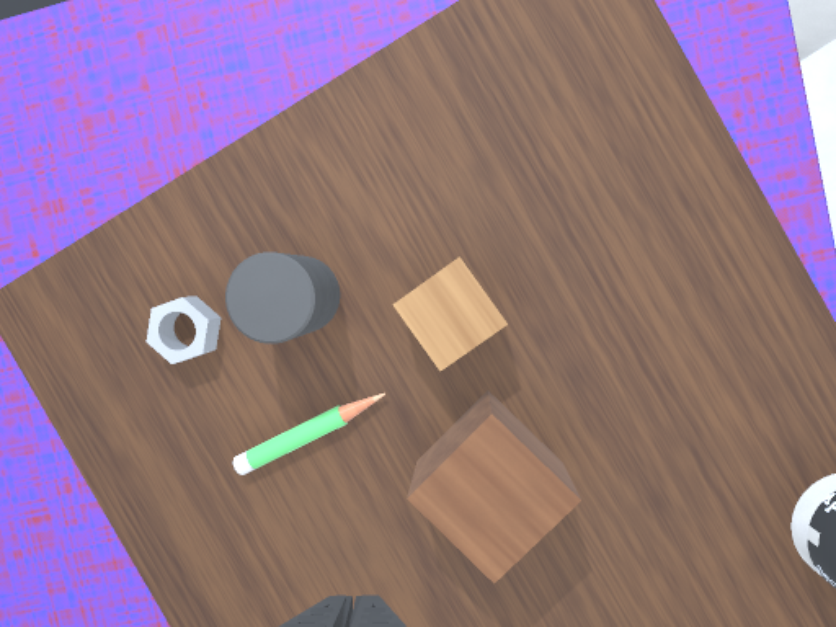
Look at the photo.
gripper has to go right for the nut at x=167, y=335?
nope
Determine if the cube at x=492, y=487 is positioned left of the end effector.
nope
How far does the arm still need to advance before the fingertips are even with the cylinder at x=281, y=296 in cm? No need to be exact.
about 12 cm
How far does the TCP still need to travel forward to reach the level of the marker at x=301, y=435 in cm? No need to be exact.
about 17 cm
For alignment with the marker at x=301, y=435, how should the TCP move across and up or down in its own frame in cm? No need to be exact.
5 cm to the left / 1 cm up
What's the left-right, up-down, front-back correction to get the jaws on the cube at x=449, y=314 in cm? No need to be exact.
3 cm to the right / 7 cm up / 13 cm forward
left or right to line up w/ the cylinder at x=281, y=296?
left
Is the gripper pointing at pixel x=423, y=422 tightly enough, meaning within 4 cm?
yep
